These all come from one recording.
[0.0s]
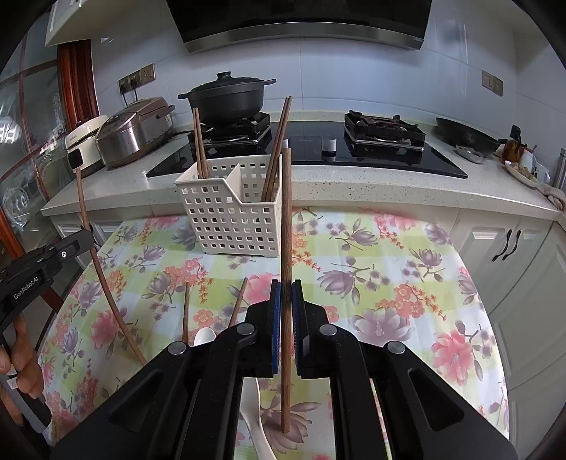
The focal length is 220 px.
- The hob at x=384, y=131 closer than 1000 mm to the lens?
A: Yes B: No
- A
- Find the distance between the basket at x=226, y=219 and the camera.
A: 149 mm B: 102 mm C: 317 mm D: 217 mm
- C
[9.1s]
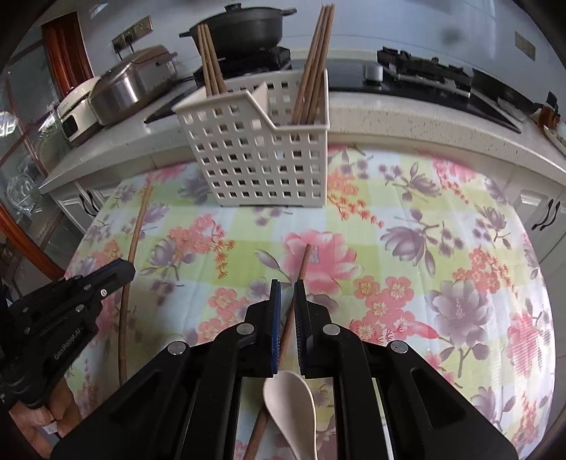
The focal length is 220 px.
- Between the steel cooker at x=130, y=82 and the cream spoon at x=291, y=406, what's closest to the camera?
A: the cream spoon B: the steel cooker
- A
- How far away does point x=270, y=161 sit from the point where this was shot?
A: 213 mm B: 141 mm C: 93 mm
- A
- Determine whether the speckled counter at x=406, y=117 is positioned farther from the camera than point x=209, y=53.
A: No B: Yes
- B
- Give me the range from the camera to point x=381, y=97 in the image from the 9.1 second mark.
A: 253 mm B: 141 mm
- A
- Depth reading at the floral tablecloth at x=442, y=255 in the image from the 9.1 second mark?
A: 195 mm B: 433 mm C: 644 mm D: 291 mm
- A
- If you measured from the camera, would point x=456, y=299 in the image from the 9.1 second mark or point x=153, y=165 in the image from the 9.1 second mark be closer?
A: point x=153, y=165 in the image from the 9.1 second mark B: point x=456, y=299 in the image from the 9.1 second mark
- B
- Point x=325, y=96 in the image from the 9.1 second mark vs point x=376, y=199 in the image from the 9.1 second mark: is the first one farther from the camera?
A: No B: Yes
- A
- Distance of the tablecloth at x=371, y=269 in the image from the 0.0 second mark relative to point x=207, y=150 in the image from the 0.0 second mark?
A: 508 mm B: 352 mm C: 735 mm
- A
